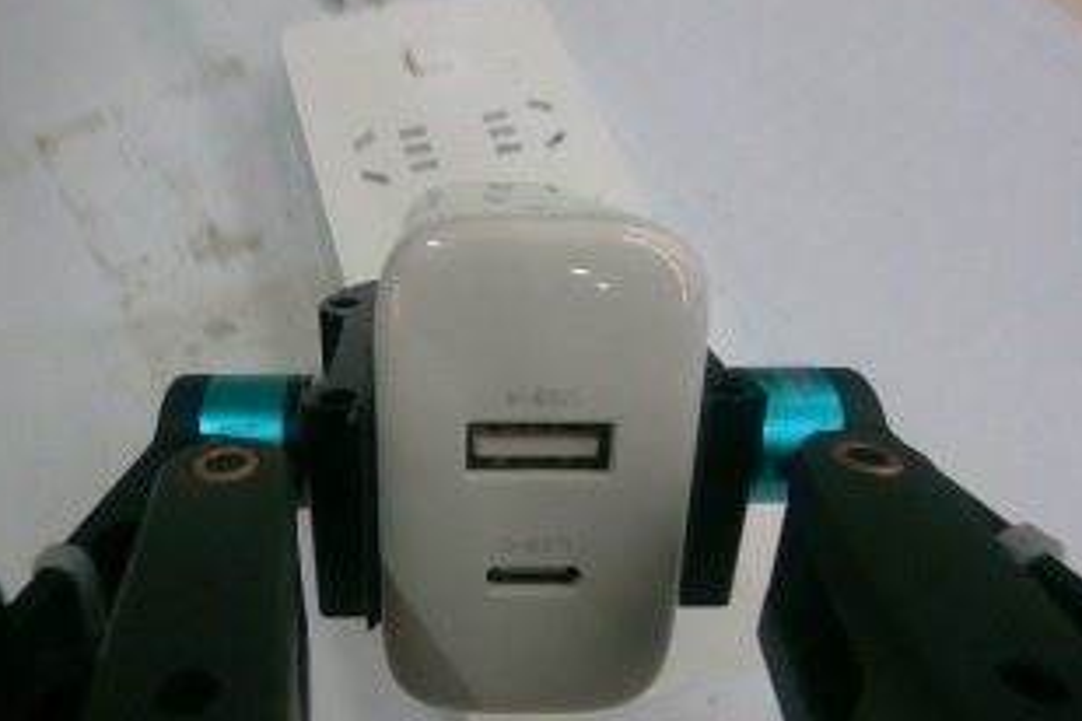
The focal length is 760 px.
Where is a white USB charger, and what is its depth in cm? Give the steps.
Position in the image: (541, 474)
Edge pixels: (379, 449), (695, 449)
Apparent size = 695 - 379 = 316 px
Real size ≈ 3.4 cm
Depth = focal length · real size / apparent size = 760 · 3.4 / 316 = 8.2 cm
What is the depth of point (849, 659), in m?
0.064
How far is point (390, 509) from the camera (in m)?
0.087
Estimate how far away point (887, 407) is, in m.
0.219
